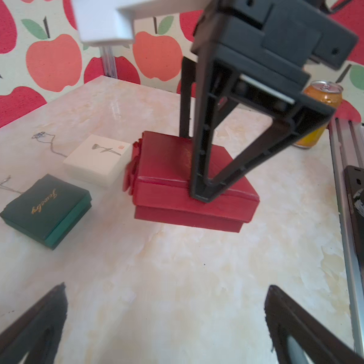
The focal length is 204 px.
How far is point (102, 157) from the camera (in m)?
0.36
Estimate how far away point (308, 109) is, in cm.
9.1
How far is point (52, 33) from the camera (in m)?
0.57
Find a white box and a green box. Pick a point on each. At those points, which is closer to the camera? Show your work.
White box: pixel (97, 157), depth ~ 35.8 cm
Green box: pixel (43, 207), depth ~ 28.2 cm
Depths: 28.2 < 35.8
Closer to the camera: green box
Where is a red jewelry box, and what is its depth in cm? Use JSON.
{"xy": [163, 170], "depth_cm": 13.5}
